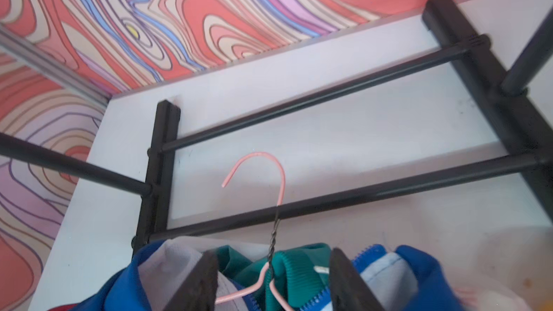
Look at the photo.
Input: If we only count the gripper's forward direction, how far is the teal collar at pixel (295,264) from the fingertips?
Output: 2.3 inches
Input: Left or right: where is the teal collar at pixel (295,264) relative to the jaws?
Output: right
